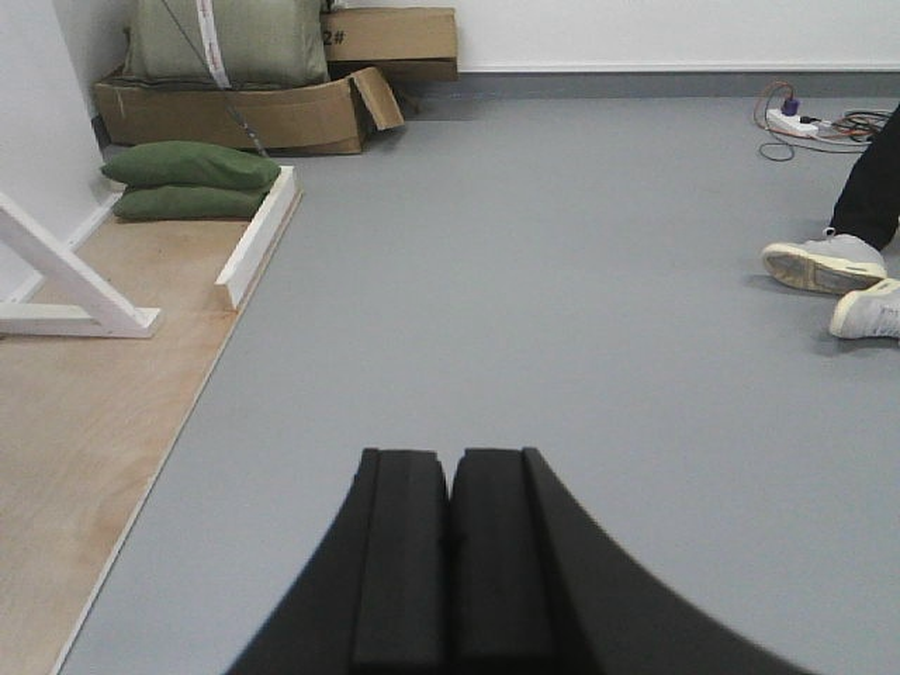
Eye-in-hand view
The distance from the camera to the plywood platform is five feet.
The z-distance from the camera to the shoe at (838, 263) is five feet.
